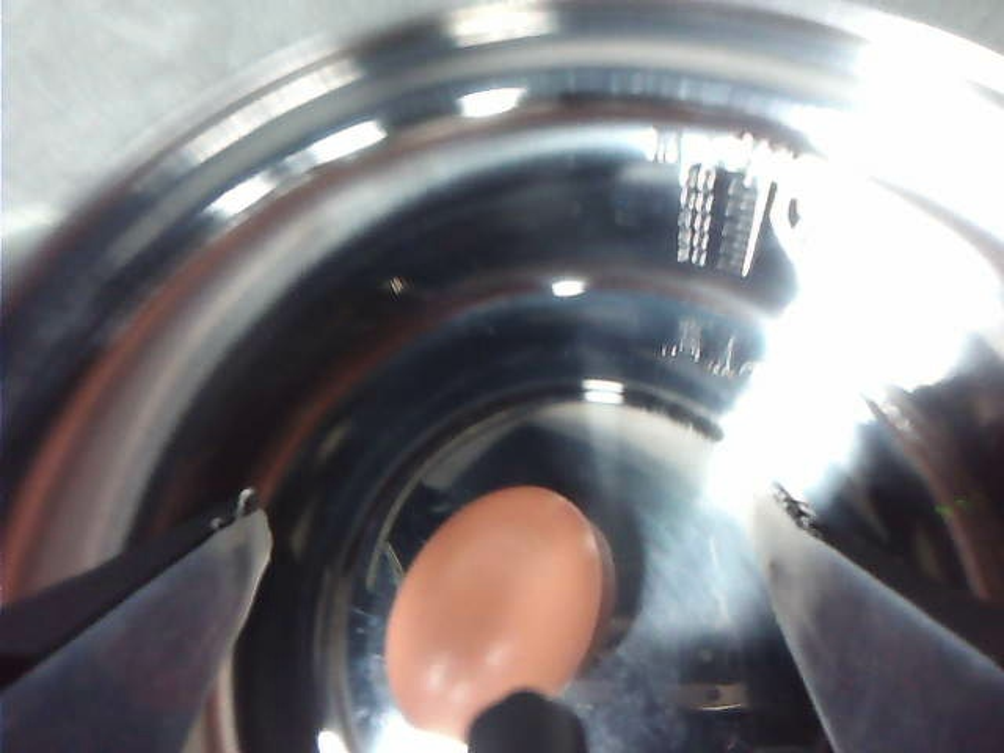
The span of the egg from edge to edge is 5.6 centimetres.
Measured from the camera, the egg is 14.1 centimetres away.
